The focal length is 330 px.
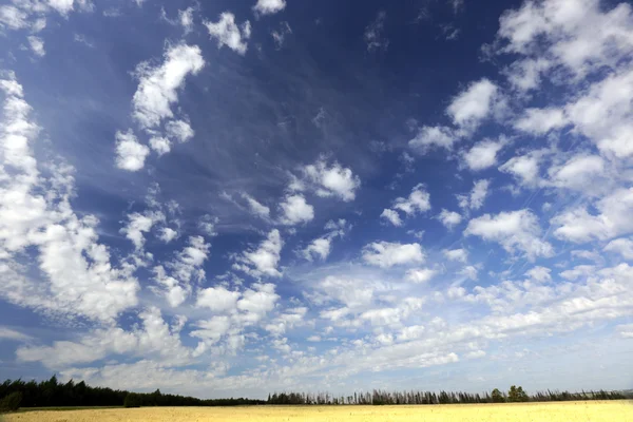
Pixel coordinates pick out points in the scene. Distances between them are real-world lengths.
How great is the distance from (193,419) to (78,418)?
2044 cm

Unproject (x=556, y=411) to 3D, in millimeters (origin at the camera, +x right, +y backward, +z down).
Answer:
(47037, -64562, 39387)

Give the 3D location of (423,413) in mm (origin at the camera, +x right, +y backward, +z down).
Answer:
(24317, -74812, 45879)

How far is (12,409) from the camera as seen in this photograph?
192 feet

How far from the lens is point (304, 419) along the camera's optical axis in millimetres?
63062

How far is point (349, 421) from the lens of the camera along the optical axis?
56.2m

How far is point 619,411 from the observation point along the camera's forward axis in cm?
5297

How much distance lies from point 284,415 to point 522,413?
50107 millimetres

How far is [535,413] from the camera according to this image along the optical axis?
63906mm

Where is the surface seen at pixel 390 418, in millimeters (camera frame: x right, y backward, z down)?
(13998, -62000, 39015)

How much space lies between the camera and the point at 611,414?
5116 cm

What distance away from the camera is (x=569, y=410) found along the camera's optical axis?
214 feet

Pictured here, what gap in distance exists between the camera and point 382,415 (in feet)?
235

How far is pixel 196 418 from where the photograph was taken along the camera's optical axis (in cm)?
7050
